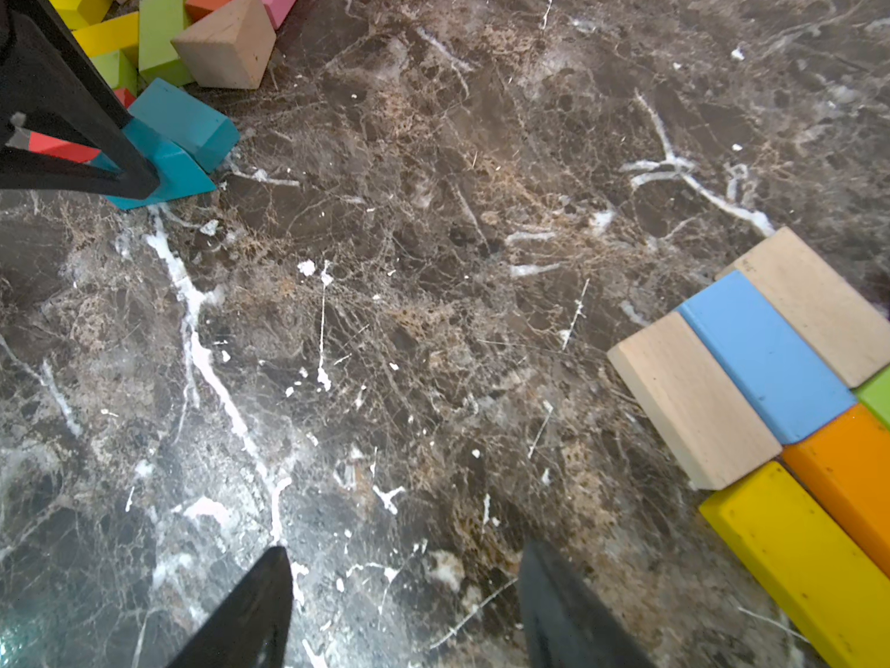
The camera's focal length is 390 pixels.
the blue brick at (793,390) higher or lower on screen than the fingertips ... Higher.
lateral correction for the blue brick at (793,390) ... Right.
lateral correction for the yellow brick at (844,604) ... Right.
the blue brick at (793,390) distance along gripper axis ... 63 mm.
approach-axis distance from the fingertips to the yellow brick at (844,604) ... 18 mm.
